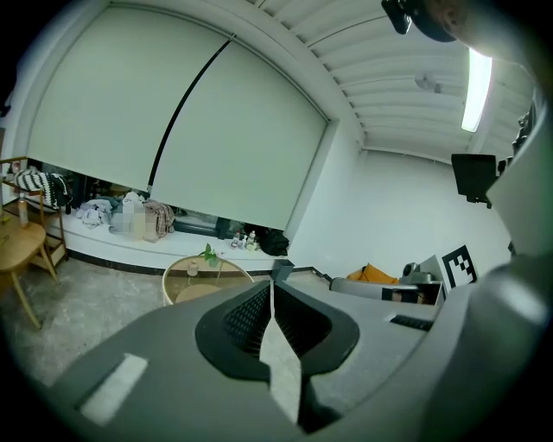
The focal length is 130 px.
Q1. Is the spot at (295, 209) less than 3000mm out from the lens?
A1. Yes

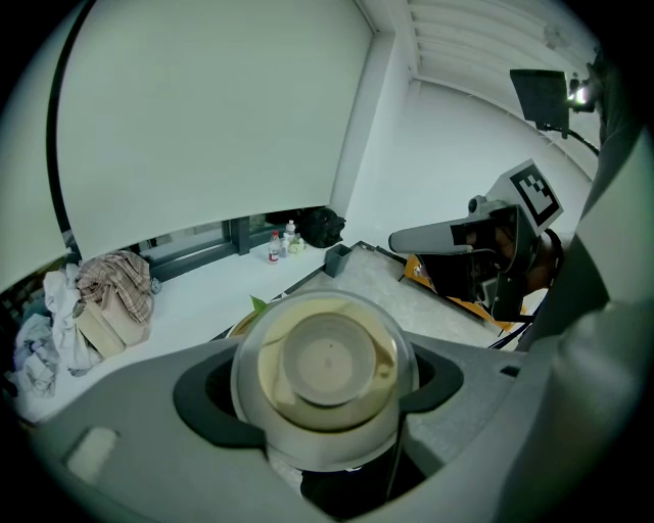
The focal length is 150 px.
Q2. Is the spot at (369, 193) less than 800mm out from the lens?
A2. No

